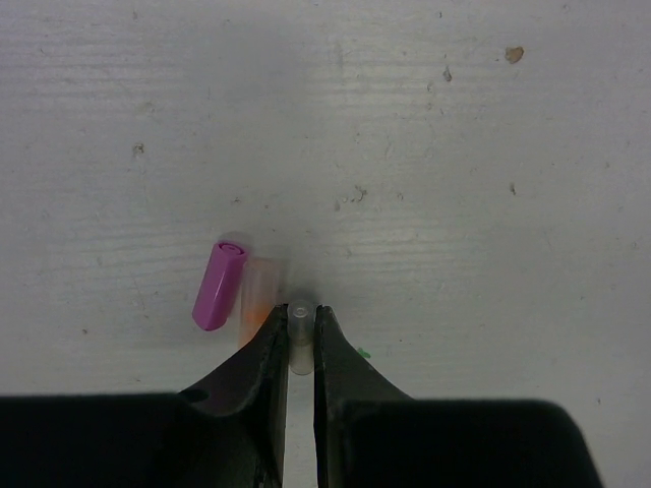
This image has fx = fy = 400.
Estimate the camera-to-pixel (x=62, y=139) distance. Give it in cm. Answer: Pixel (x=62, y=139) has a depth from the camera of 12.2 cm.
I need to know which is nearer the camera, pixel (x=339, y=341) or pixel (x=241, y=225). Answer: Measured from the camera, the closer of pixel (x=339, y=341) and pixel (x=241, y=225) is pixel (x=339, y=341).
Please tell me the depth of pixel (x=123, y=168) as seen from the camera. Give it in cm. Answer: The depth of pixel (x=123, y=168) is 12.7 cm.
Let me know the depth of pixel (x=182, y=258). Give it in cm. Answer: Pixel (x=182, y=258) has a depth from the camera of 14.1 cm.
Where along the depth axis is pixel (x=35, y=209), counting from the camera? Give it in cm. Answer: In camera coordinates, pixel (x=35, y=209) has a depth of 12.8 cm.
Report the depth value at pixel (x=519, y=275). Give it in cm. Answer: The camera sees pixel (x=519, y=275) at a depth of 16.5 cm.
